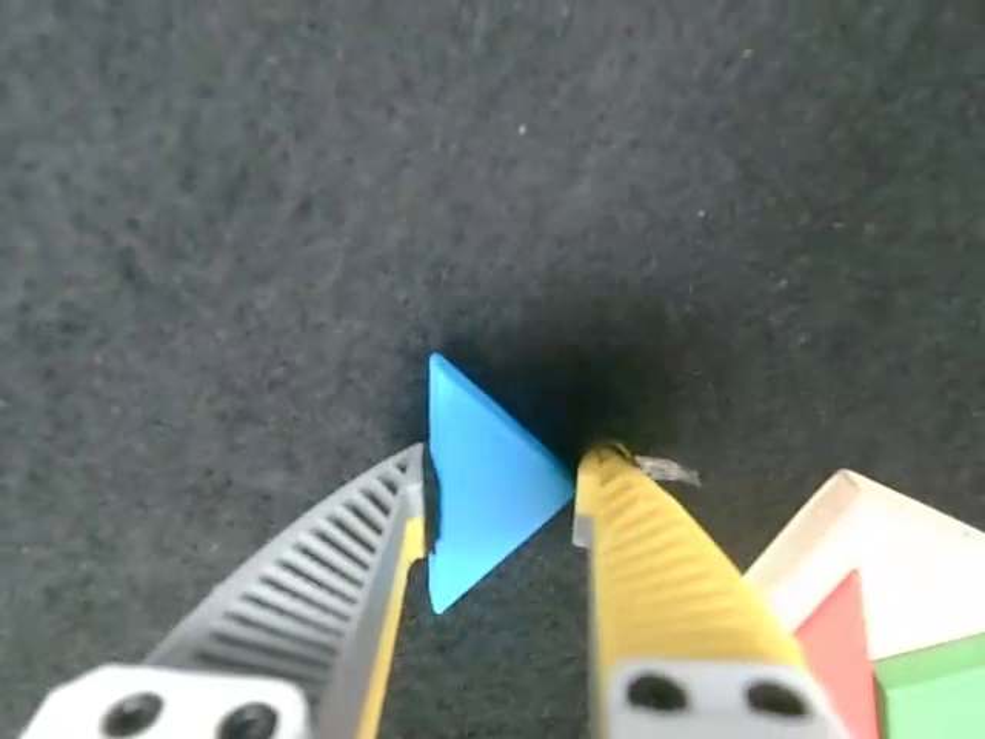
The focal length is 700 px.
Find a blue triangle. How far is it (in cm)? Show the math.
Location: (480, 485)
Endpoints: (438, 483), (572, 479)
Span in pixels = sqrt((572 - 438)**2 + (483 - 479)**2) = 134 px
Actual span ~ 2.2 cm
Depth = focal length * actual span / span in pixels = 700 * 2.2 / 134 = 11.5 cm
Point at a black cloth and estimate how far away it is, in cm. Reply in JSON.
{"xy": [308, 185], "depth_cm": 9.7}
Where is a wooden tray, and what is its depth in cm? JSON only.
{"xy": [839, 516], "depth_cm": 12.4}
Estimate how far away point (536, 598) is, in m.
0.135
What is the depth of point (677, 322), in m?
0.109
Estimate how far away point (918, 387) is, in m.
0.114
